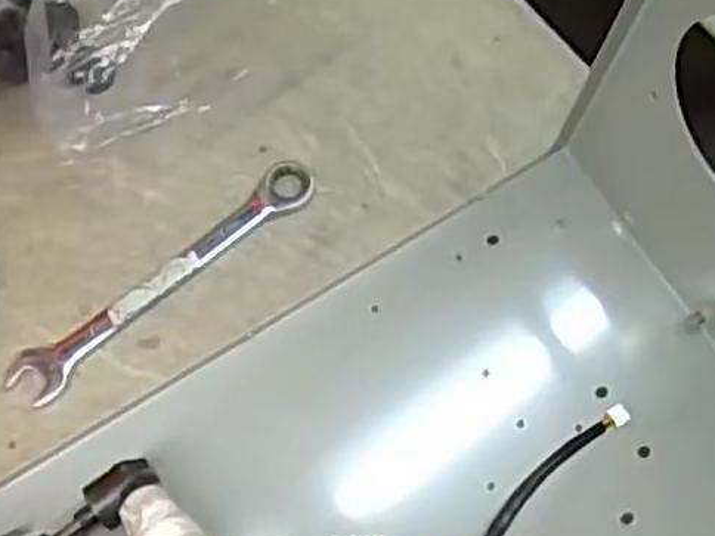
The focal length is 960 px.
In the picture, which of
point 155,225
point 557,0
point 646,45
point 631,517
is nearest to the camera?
point 646,45

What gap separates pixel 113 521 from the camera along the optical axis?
497 millimetres

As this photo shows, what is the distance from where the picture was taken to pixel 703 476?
55.1cm

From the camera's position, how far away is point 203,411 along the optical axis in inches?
21.80

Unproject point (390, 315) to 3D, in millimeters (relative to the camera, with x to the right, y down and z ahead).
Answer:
(20, 28, 575)

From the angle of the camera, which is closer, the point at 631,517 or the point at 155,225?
the point at 631,517

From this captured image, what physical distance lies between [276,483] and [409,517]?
7.8 centimetres

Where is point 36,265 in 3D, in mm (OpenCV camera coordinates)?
(-201, -2, 598)

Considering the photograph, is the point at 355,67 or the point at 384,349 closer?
the point at 384,349

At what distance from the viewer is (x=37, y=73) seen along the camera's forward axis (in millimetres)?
543

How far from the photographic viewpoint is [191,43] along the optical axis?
631mm

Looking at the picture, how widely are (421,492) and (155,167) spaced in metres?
0.263

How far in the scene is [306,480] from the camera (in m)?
0.556

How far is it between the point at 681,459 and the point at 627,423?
37 millimetres

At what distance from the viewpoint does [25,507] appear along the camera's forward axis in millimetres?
534

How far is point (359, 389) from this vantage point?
22.28 inches

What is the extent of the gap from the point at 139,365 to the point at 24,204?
13.0 cm

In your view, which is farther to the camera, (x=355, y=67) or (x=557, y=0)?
(x=557, y=0)

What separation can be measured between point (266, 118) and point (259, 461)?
0.220 meters

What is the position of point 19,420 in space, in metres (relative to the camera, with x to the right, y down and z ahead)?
(-0.200, 0.090, 0.567)

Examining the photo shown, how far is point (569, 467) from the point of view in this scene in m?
0.545

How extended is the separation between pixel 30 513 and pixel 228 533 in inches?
4.35

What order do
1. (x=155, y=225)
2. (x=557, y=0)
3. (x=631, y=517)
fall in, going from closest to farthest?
(x=631, y=517)
(x=155, y=225)
(x=557, y=0)
